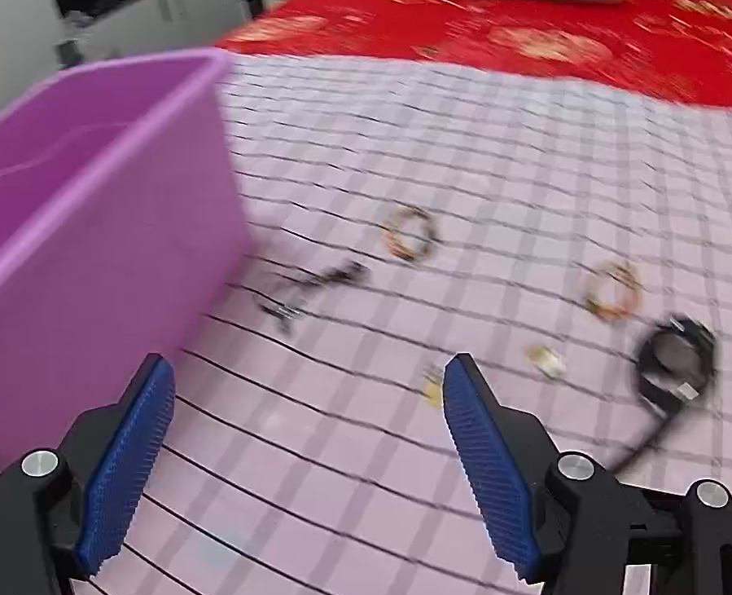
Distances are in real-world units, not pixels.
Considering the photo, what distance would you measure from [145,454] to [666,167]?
23.56 inches

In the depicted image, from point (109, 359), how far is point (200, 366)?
85mm

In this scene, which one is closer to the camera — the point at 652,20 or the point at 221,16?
the point at 652,20

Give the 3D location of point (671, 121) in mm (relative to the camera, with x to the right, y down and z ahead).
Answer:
(429, -225, 566)

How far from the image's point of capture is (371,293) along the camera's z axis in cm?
41.8

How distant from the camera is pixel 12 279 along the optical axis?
19.9 cm

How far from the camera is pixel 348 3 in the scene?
1.036 m

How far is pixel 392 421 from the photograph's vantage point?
33.9 centimetres

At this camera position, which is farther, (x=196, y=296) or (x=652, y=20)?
(x=652, y=20)

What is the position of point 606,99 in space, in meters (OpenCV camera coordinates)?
(0.348, -0.268, 0.610)

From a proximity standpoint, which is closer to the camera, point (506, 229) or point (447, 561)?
point (447, 561)

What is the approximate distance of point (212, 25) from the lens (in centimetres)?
205.2

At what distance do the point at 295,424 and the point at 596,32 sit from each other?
920mm

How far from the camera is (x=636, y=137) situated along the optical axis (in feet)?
1.776

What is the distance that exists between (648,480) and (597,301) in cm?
15.7

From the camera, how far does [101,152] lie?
0.463 m

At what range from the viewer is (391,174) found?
20.72 inches
